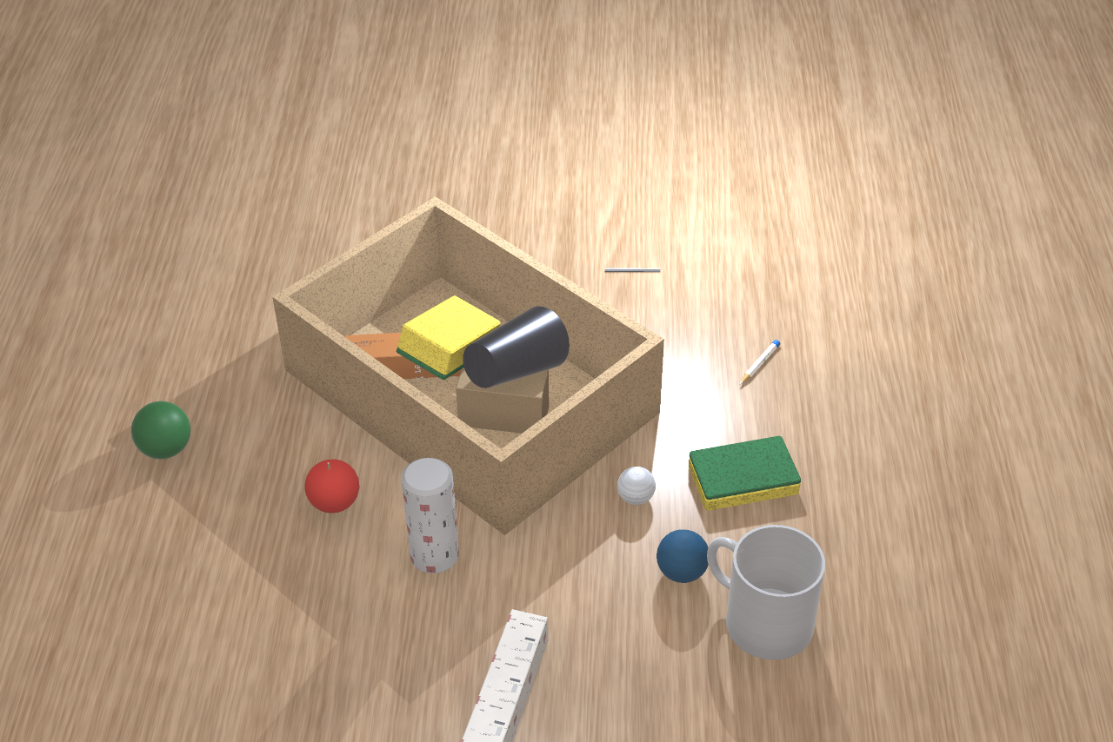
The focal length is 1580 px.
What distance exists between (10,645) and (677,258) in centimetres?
95.0

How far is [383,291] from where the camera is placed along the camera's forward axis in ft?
6.464

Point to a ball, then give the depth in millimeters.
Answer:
(636, 485), 1737 millimeters

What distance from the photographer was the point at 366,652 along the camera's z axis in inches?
64.01

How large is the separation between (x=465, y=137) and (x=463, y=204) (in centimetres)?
15.5

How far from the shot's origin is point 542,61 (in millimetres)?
2407

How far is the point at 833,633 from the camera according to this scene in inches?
64.50

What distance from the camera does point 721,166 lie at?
221.3 centimetres

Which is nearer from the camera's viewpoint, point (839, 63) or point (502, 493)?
point (502, 493)

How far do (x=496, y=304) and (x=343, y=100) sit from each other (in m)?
0.534

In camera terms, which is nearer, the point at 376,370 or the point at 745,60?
the point at 376,370

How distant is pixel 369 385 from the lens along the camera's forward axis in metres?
1.782

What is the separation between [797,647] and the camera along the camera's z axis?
161.2 cm

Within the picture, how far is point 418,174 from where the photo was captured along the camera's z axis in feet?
7.238

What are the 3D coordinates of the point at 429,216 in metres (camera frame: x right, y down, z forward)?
(-0.159, -0.192, 1.965)

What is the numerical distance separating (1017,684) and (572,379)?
62.6cm

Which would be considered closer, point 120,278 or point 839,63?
point 120,278

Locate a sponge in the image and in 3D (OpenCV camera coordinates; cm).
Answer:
[743,473], at (21.0, 11.4, 176.6)

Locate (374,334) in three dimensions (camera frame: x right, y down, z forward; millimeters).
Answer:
(-221, -45, 1909)
